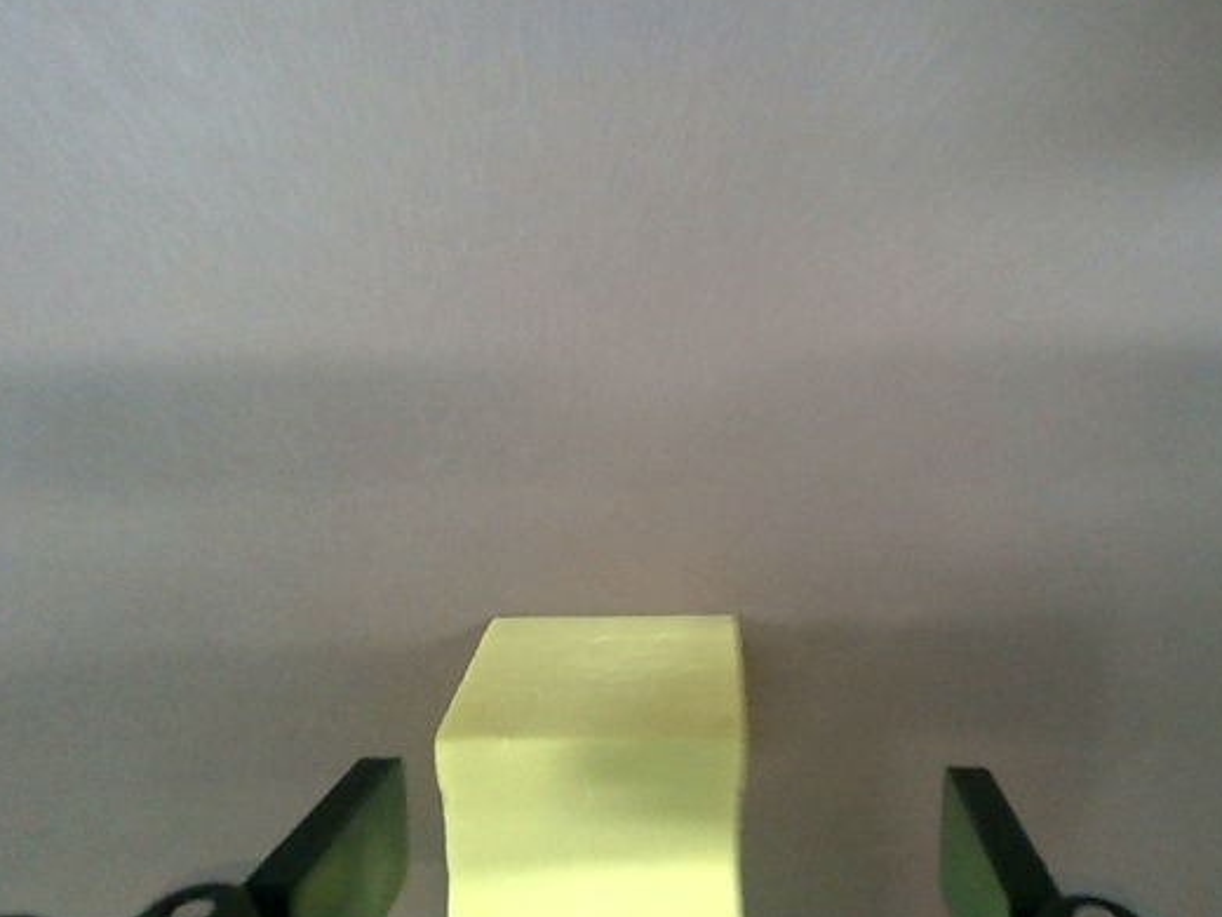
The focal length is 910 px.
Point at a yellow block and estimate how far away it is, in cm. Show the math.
Position in the image: (593, 734)
Opposite edges: (445, 798), (739, 794)
Size in pixels = sqrt((739 - 445)**2 + (798 - 794)**2) = 294 px
Actual size ~ 5.9 cm
Distance = focal length * actual size / size in pixels = 910 * 5.9 / 294 = 18.3 cm
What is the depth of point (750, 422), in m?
0.22
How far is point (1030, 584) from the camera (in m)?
0.24
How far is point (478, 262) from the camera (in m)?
0.21
